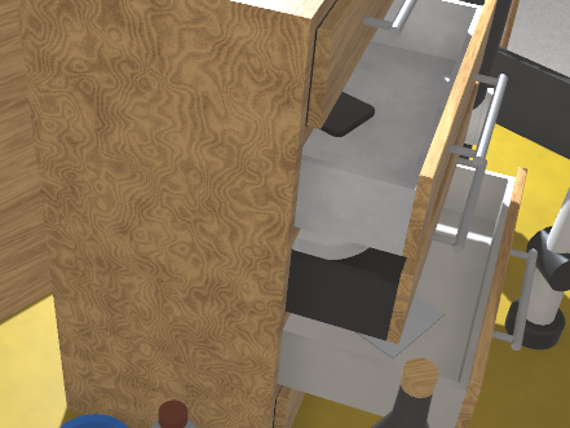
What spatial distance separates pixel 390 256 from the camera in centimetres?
95.5

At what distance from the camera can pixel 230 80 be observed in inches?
27.98

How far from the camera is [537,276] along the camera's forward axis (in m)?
1.150

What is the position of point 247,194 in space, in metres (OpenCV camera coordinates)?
(-0.032, -0.017, 0.774)

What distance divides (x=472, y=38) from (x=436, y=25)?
13.2 centimetres

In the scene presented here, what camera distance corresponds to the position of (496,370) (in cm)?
116.0

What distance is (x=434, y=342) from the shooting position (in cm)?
101.3

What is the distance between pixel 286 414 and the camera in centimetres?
97.8

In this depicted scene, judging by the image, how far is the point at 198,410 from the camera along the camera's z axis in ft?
3.213

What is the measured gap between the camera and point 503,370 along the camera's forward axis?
1161 mm

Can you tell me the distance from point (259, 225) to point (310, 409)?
1.242 ft

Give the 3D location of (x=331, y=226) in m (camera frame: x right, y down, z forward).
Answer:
(0.042, 0.012, 0.801)

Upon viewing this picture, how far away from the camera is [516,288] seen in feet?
4.221

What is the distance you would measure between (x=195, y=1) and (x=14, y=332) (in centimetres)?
62.9

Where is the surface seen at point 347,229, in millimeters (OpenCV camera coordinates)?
(56, 14, 796)
